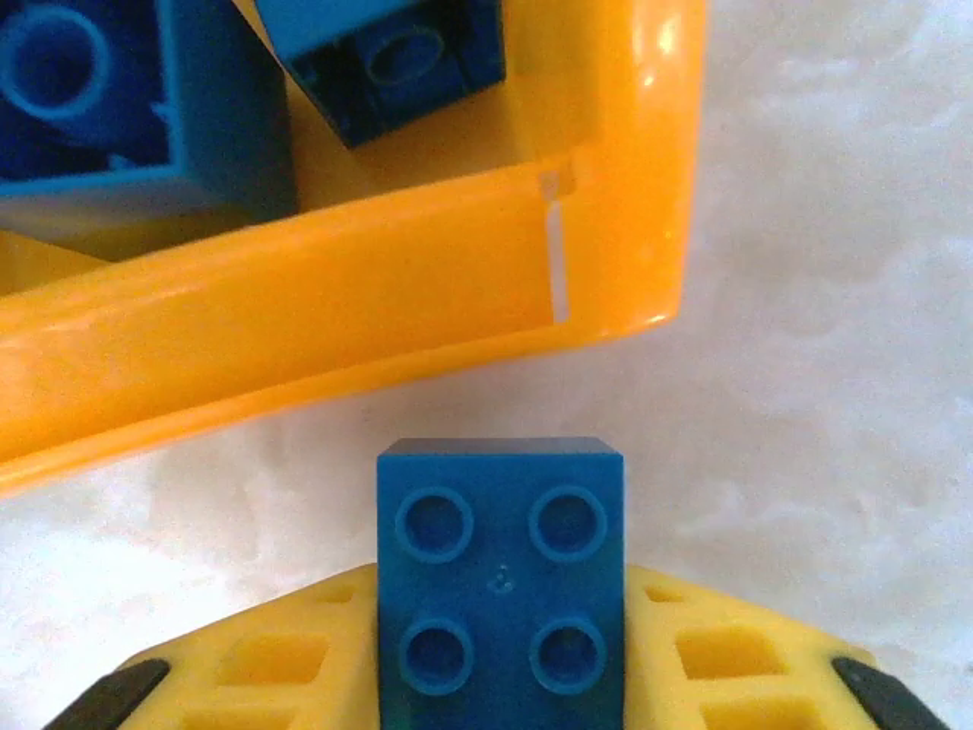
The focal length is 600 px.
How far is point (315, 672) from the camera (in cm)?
6.9
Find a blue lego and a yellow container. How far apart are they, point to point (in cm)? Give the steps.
Blue lego: pixel (502, 601), depth ≈ 7.4 cm
Yellow container: pixel (508, 227), depth ≈ 6.6 cm
Offset across the image ≈ 4.4 cm
Depth offset = 7.4 - 6.6 = 0.8 cm
Distance = √(offset across the image² + depth offset²) = √(4.4² + 0.8²) = 4.5 cm
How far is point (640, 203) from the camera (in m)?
0.06
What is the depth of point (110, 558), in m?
0.11
